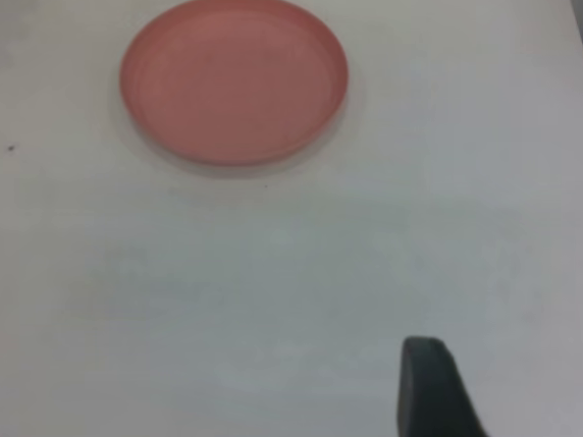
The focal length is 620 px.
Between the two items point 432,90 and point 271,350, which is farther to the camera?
point 432,90

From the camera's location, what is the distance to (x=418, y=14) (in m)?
0.627

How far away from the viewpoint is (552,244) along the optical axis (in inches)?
19.37

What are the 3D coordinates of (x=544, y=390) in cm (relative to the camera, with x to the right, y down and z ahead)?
(17.3, 11.8, 43.2)

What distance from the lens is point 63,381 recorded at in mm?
429

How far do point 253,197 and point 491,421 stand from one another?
9.59 inches

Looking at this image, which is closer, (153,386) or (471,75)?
(153,386)

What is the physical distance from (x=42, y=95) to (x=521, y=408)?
47.3cm

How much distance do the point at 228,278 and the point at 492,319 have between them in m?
0.197

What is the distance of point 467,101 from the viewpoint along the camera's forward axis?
56.9 centimetres

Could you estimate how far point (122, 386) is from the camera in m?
0.428

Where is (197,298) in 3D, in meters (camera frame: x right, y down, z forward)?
(-0.071, 0.061, 0.463)

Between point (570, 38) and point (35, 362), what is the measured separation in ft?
1.824

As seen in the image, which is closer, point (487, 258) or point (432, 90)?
point (487, 258)

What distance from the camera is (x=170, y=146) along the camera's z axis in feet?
1.729

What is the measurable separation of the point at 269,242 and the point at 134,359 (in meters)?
0.134

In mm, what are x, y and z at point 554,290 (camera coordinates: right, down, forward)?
(196, 54, 472)

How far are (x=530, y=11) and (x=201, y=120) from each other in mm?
348

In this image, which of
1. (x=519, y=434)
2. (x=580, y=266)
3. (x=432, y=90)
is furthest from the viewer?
(x=432, y=90)

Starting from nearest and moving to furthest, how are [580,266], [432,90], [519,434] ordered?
[519,434]
[580,266]
[432,90]

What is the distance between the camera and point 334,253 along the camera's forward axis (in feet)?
1.592

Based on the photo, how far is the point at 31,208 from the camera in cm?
50.2

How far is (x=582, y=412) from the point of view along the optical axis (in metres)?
0.425
